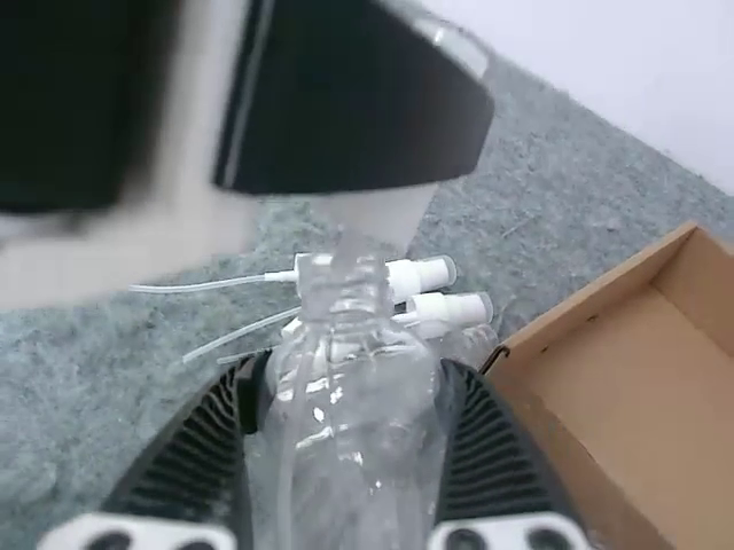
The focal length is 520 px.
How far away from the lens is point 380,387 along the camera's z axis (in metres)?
0.114

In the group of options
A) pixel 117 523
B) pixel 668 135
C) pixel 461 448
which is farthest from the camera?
pixel 668 135

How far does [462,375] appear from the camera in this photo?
11.7 centimetres

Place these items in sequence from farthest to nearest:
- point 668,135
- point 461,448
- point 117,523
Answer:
1. point 668,135
2. point 461,448
3. point 117,523

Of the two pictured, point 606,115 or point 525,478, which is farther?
point 606,115

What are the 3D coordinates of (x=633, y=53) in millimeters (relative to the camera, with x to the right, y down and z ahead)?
(239, -208, 484)

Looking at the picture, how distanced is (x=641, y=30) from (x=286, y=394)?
1.661 ft

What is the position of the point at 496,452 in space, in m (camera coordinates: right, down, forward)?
(0.021, 0.031, 0.091)

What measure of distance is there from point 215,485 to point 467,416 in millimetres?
48

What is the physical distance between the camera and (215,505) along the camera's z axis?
0.269 feet

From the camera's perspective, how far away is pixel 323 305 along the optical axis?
0.118 metres

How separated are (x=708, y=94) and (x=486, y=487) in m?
0.508

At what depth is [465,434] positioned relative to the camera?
0.322 ft

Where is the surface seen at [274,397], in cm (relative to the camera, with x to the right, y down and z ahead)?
(-2.2, 2.6, 11.3)

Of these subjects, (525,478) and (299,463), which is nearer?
(525,478)

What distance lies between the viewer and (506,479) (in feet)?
0.282

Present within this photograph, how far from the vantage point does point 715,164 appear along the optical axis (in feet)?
1.596

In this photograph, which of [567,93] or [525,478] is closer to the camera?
[525,478]

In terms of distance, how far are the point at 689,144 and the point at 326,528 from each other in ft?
1.715

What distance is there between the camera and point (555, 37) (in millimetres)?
523

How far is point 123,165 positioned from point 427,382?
0.264 ft

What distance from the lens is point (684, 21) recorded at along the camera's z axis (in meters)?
0.445

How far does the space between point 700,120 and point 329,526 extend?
0.517 metres
